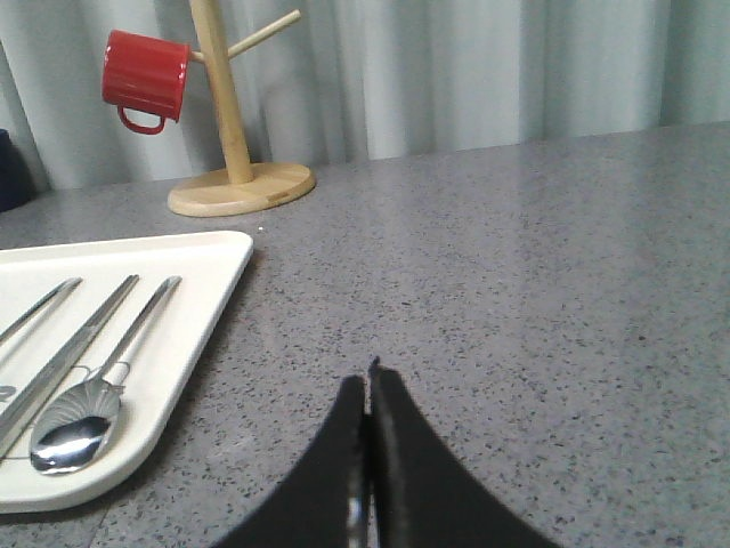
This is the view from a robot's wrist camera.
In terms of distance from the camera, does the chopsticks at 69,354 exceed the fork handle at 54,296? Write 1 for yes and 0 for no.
0
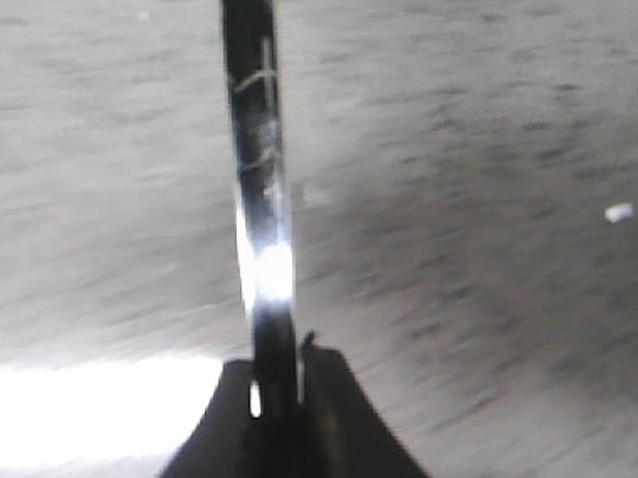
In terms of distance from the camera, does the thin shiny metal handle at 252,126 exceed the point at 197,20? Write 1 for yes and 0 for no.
0
